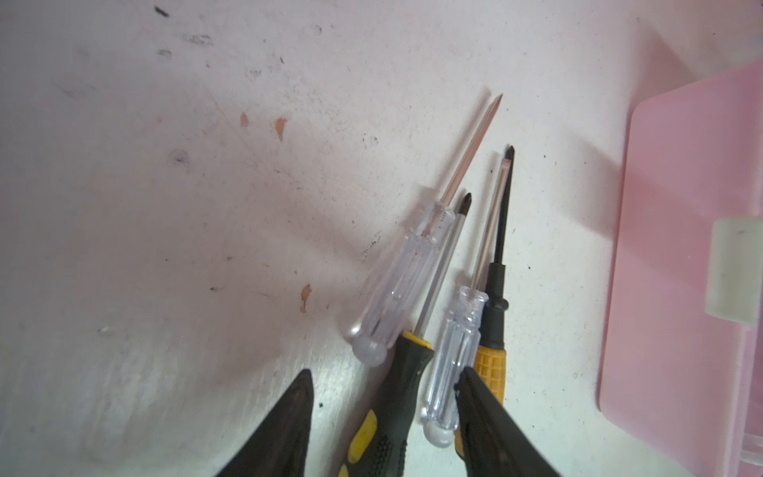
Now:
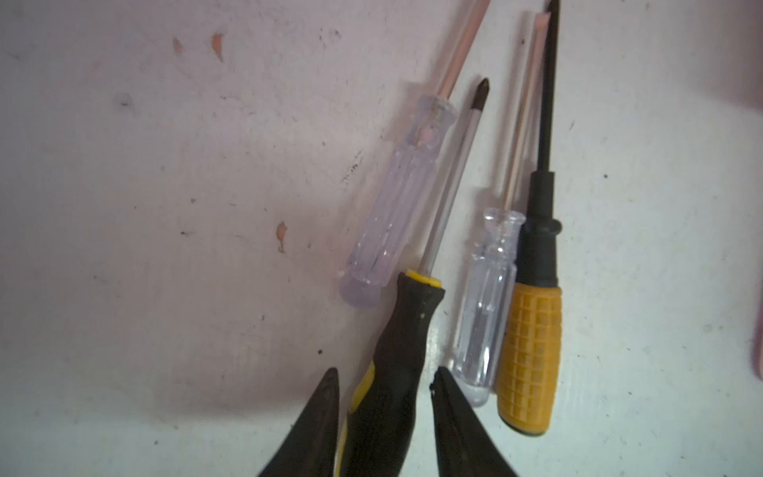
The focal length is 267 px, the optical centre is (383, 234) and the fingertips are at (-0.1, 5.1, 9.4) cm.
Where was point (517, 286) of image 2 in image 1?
[479, 348]
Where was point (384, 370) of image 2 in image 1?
[385, 421]
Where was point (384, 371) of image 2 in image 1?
[385, 423]
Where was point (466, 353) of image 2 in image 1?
[438, 402]
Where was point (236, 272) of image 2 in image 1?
[257, 329]
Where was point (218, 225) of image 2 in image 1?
[249, 283]
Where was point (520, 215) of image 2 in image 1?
[485, 295]
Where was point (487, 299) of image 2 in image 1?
[457, 357]
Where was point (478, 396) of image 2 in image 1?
[447, 438]
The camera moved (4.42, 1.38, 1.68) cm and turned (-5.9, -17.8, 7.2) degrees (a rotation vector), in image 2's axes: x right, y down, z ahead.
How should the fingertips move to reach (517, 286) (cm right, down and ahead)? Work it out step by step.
Same point in image 1: (479, 348)
Lens distortion: small
Without the rotation = (479, 348) rotated by (5.9, 17.8, -7.2) degrees = (597, 315)
Parallax in x = 597 - 517 = 80 px
Pixels from centre = 597 - 383 = 214 px
Depth = (focal length * move right - pixels from centre * move ahead) / parallax = (267 * 4.42 - 214 * 1.68) / 80 = (1180.14 - 359.52) / 80 = 820.62 / 80 = 10.3 cm
Right of the camera = (x - centre x) * depth / focal length = (517 - 383) * 10.3 / 267 = 5.2 cm
Down from the camera = (y - centre y) * depth / focal length = (286 - 234) * 10.3 / 267 = 2.0 cm
From the fingertips = (right, down, depth) - fingertips = (5.2, 2.0, 10.3) - (-0.1, 5.1, 9.4) = (5.3, -3.1, 0.9) cm
Between the fingers? no
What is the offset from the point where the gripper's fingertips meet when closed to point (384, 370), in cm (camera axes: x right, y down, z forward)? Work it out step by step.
Same point in image 1: (385, 421)
Lens distortion: small
Without the rotation = (385, 421) rotated by (5.9, 17.8, -7.2) degrees = (490, 386)
Parallax in x = 490 - 384 = 106 px
Pixels from centre = 490 - 383 = 107 px
Depth = (focal length * move right - pixels from centre * move ahead) / parallax = (267 * 4.42 - 107 * 1.68) / 106 = (1180.14 - 179.76) / 106 = 1000.38 / 106 = 9.4 cm
Right of the camera ~ 0.0 cm
Down from the camera ~ 4.5 cm
From the fingertips = (right, down, depth) - fingertips = (0.0, 4.5, 9.4) - (-0.1, 5.1, 9.4) = (0.1, -0.6, 0.0) cm
Between the fingers? yes
